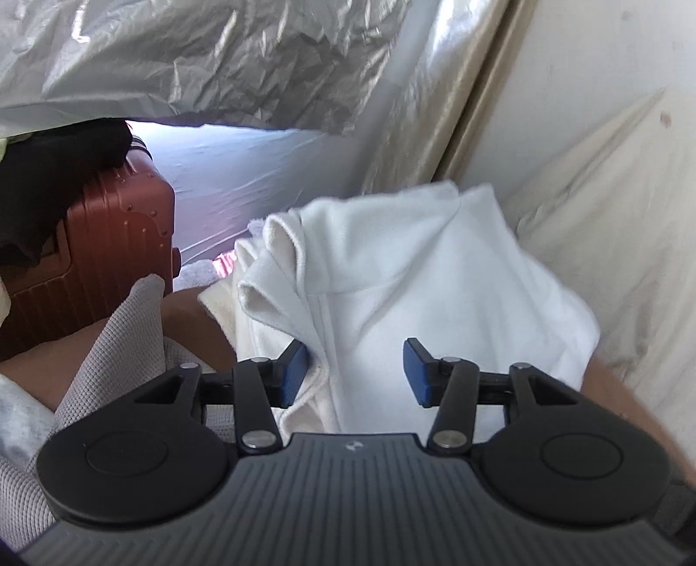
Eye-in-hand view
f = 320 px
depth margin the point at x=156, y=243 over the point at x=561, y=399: 22cm
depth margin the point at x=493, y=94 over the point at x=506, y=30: 17cm
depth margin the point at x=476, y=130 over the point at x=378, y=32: 31cm
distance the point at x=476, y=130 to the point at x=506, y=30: 33cm
